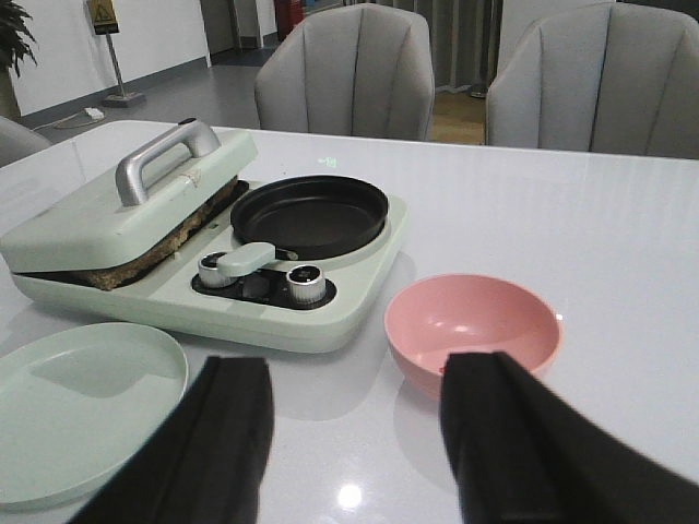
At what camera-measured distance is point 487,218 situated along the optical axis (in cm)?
68.0

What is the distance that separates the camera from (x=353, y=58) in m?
1.399

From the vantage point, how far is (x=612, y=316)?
49.9cm

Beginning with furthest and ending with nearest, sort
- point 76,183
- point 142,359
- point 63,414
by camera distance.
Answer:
point 76,183, point 142,359, point 63,414

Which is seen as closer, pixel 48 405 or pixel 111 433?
pixel 111 433

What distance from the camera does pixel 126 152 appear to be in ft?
3.233

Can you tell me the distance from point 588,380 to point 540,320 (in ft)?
0.207

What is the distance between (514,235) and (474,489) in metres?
0.584

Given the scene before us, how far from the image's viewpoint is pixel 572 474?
2.81 inches

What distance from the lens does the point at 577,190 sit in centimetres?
73.5

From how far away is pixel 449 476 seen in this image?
1.196 feet

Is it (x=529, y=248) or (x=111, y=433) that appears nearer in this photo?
(x=111, y=433)

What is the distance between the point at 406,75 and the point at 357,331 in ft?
3.058

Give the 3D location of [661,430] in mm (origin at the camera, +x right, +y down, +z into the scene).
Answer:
(220, 129, 386)

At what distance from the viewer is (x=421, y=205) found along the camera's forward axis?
72.1 cm

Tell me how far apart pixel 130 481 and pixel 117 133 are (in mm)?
1125

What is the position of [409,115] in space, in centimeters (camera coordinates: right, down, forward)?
(13.3, -32.5, 128.6)

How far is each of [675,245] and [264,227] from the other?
1.492ft

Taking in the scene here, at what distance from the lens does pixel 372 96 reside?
4.527ft

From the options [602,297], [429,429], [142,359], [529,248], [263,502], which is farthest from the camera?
[529,248]

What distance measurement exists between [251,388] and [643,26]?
1343mm

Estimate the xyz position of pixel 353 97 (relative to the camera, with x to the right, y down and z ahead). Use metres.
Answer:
(-0.001, -0.406, 1.425)

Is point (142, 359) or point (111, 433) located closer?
point (111, 433)
